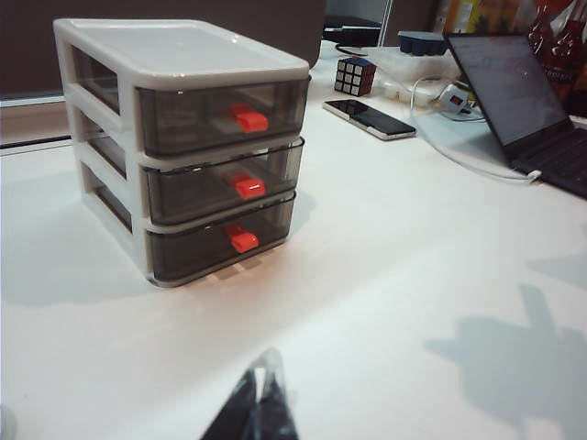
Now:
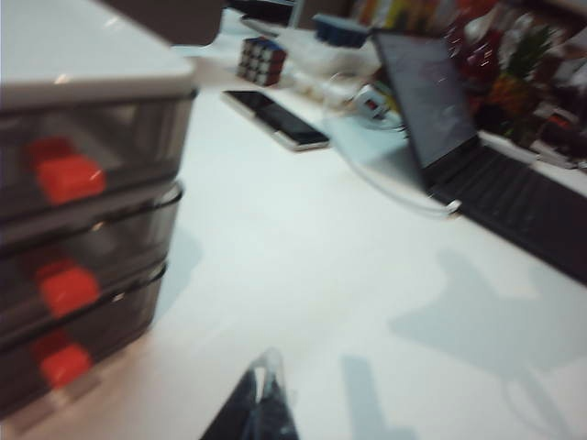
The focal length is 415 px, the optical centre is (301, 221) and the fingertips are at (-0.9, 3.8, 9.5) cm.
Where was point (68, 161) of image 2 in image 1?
[250, 113]
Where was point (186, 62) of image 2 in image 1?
[305, 61]
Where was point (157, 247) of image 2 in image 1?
[289, 182]
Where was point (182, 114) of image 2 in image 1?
[302, 92]
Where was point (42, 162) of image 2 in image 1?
[237, 114]
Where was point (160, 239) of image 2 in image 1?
[291, 177]
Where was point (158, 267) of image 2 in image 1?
[291, 192]
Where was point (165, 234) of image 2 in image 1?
[295, 171]
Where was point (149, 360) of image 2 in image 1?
[287, 255]
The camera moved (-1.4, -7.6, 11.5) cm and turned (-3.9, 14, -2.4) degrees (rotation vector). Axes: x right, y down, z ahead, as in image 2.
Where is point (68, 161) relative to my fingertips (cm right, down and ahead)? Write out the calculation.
Same point in image 1: (250, 113)
Lens distortion: small
Without the rotation = (250, 113) rotated by (3.9, -14, 2.4) degrees = (145, 70)
Shift in y = 70 − 161 = -91 px
Pixels from centre = 70 − 221 = -151 px
Depth = (focal length × move down − pixels from centre × move ahead) ÷ shift = (415 × (-7.6) − (-151) × 11.5) ÷ (-91) = (-3154 − (-1736.5)) ÷ (-91) = -1417.5 ÷ (-91) = 15.6 cm
Right of the camera = (x − centre x) × depth ÷ focal length = (68 − 301) × 15.6 ÷ 415 = -8.8 cm
Down from the camera = (y − centre y) × depth ÷ focal length = (161 − 221) × 15.6 ÷ 415 = -2.3 cm
Offset = (right, down, depth) − fingertips = (-8.8, -2.3, 15.6) − (-0.9, 3.8, 9.5) = (-7.9, -6.1, 6.1) cm
Between the fingers? no
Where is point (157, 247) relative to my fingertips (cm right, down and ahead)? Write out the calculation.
Same point in image 1: (289, 182)
Lens distortion: small
Without the rotation = (289, 182) rotated by (3.9, -14, 2.4) degrees = (186, 148)
Shift in y = 148 − 247 = -99 px
Pixels from centre = 148 − 221 = -73 px
Depth = (focal length × move down − pixels from centre × move ahead) ÷ shift = (415 × (-7.6) − (-73) × 11.5) ÷ (-99) = (-3154 − (-839.5)) ÷ (-99) = -2314.5 ÷ (-99) = 23.4 cm
Right of the camera = (x − centre x) × depth ÷ focal length = (157 − 301) × 23.4 ÷ 415 = -8.1 cm
Down from the camera = (y − centre y) × depth ÷ focal length = (247 − 221) × 23.4 ÷ 415 = 1.5 cm
Offset = (right, down, depth) − fingertips = (-8.1, 1.5, 23.4) − (-0.9, 3.8, 9.5) = (-7.2, -2.3, 13.9) cm
Between the fingers? no
